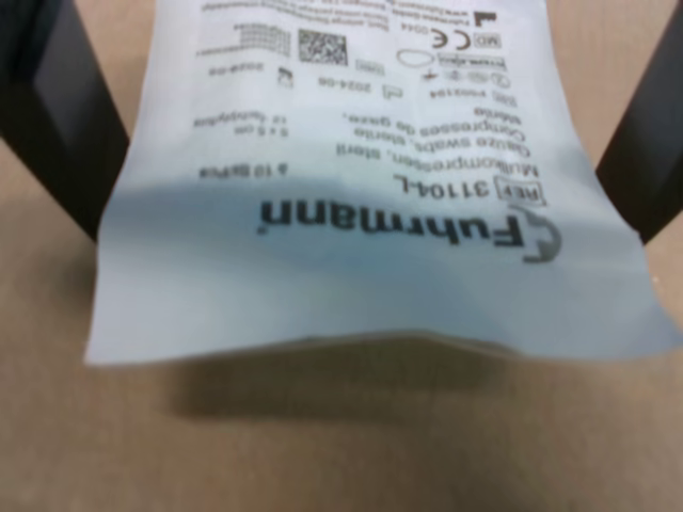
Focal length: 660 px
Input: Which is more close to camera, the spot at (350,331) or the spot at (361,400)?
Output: spot at (350,331)
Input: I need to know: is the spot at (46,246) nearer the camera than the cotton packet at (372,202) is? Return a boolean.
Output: false
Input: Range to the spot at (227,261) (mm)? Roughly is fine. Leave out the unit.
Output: 77
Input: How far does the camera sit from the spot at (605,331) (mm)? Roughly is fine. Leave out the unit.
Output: 78
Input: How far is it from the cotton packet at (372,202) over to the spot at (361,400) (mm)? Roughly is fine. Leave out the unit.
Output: 33
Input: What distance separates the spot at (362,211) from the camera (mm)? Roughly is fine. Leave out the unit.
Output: 84
